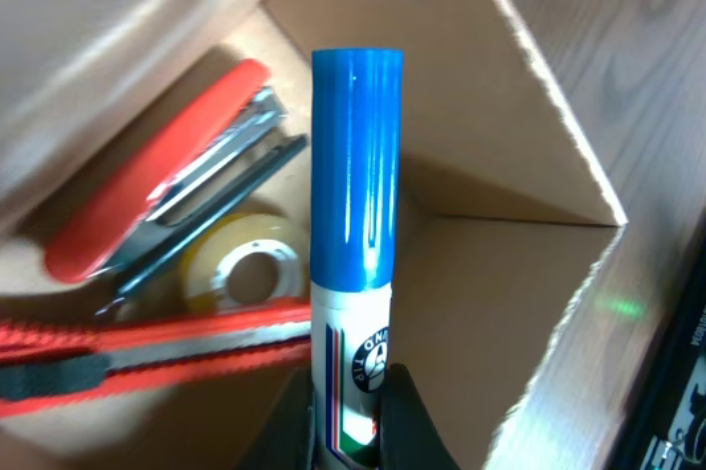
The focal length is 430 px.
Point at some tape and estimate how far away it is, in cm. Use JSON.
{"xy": [245, 262], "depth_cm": 17.2}
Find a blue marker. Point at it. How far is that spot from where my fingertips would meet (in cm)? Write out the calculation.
Where the fingertips would meet: pixel (333, 391), depth ≈ 9.5 cm
Blue marker: pixel (356, 74), depth ≈ 6.6 cm
Forward = object depth - fingertip depth = 6.6 - 9.5 = -2.9 cm
Right of the fingertips ≈ 0.4 cm
Down from the fingertips ≈ -5.9 cm
Total distance = √(forward² + right² + down²) = √((-2.9)² + 0.4² + (-5.9)²) = 6.6 cm
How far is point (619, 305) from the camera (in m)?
0.33
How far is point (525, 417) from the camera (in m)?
0.28
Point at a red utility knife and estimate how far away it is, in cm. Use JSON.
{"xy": [33, 368], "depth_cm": 13.1}
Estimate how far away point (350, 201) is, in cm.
7.0
